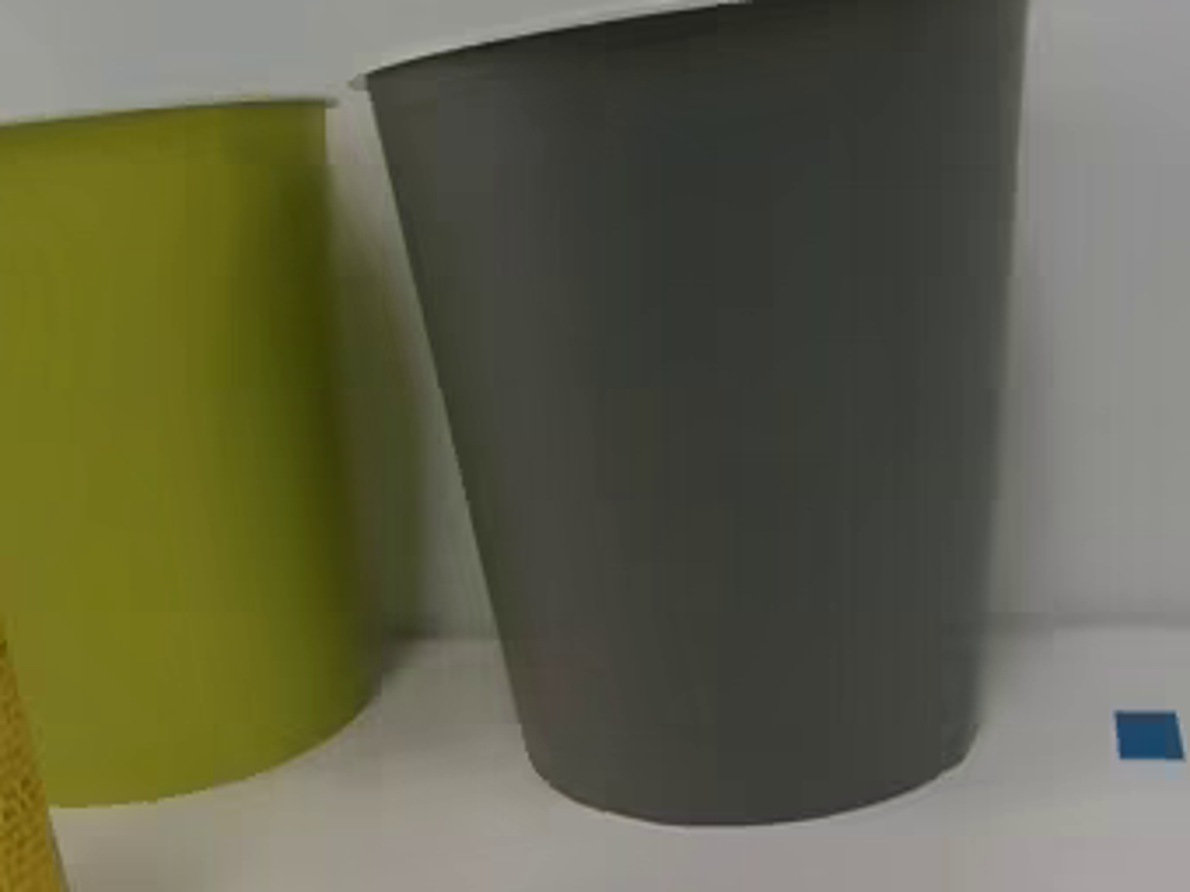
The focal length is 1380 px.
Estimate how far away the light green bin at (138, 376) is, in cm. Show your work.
True size ≈ 22.5 cm
Opposite edges: (33, 125), (100, 797)
Apparent size = √((100 − 33)² + (797 − 125)²) = 675 px
Depth = focal length × true size ÷ apparent size = 1380 × 22.5 ÷ 675 = 46.0 cm
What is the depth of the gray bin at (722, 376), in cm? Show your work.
True size ≈ 22.6 cm
Opposite edges: (696, 7), (805, 812)
Apparent size = √((805 − 696)² + (812 − 7)²) = 812 px
Depth = focal length × true size ÷ apparent size = 1380 × 22.6 ÷ 812 = 38.4 cm
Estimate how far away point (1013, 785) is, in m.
0.420
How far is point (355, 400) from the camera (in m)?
0.590
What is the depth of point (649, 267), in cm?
35.4
